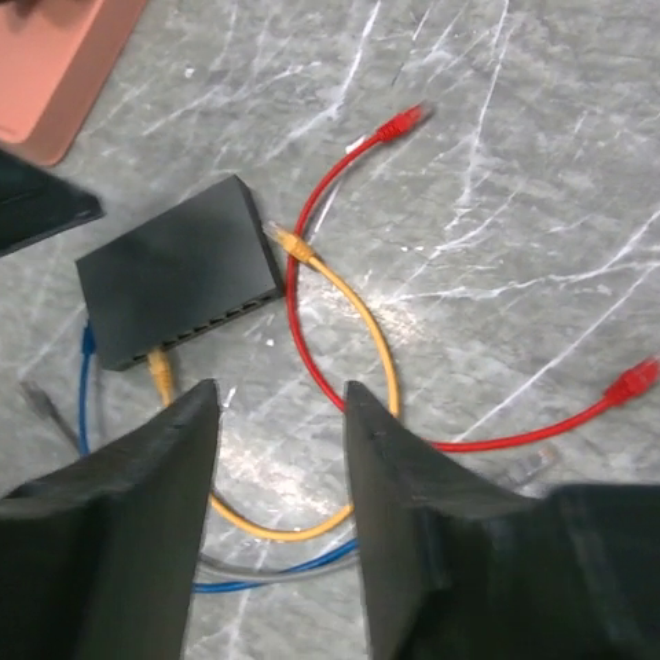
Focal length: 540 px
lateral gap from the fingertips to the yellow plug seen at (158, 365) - 11cm to the left
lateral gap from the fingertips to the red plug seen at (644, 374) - 21cm to the right
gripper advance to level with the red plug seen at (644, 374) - 11cm
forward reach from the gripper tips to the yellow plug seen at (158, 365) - 17cm
